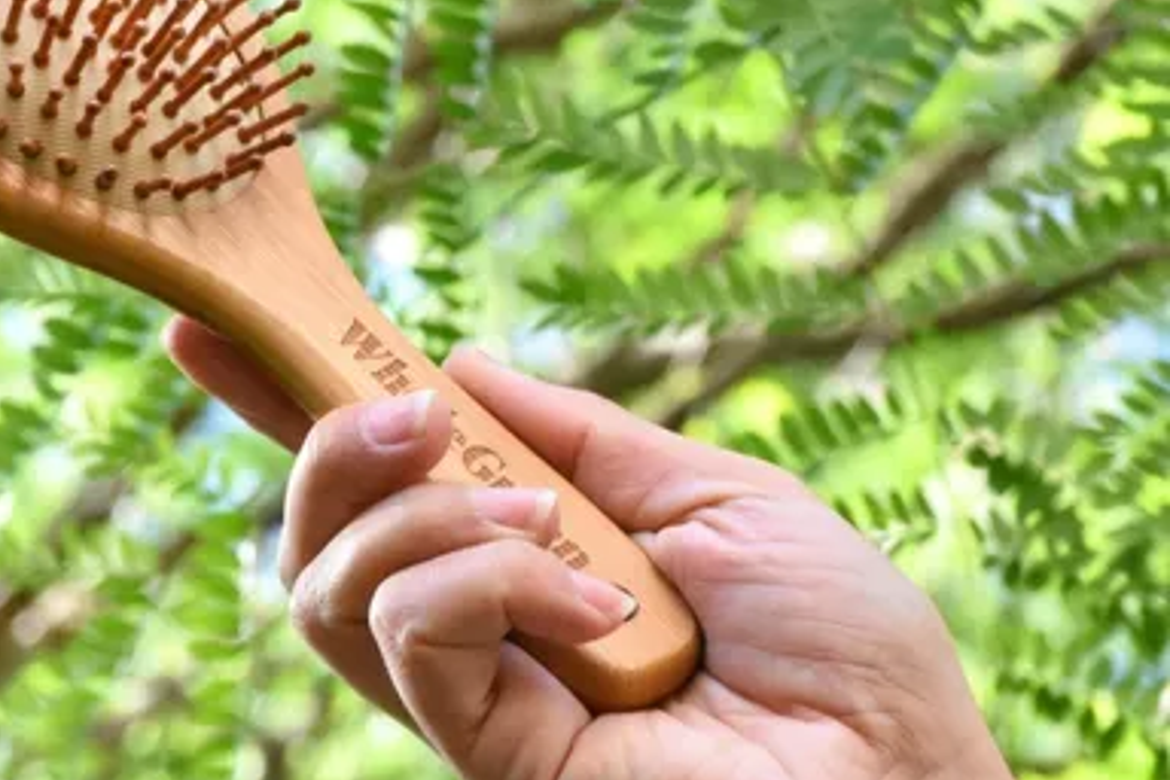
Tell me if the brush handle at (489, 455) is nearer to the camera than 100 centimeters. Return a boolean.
True

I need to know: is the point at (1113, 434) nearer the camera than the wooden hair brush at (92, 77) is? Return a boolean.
False

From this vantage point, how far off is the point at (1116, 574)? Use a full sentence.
The scene depth at the point at (1116, 574) is 68.8 centimeters.

